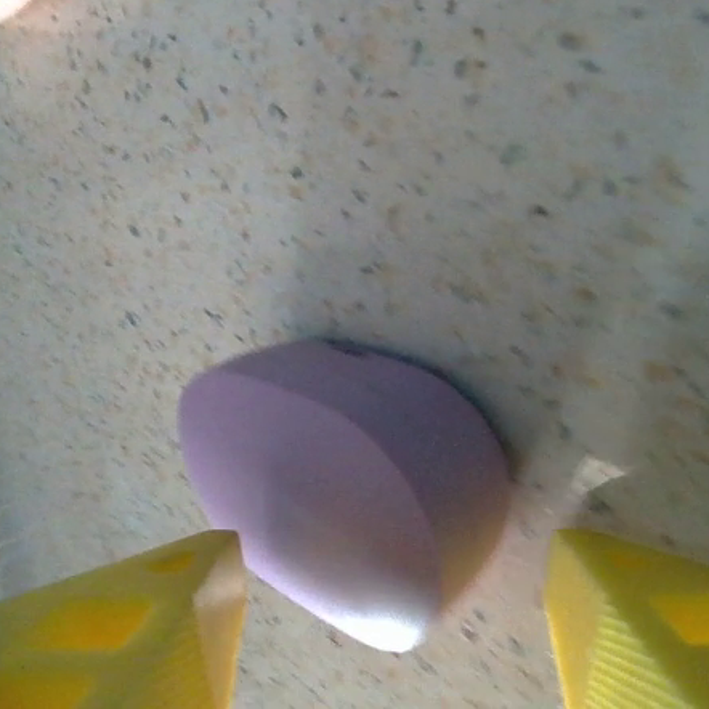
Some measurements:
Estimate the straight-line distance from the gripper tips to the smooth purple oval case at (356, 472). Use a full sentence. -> The separation between the fingertips and the smooth purple oval case measures 16 mm.
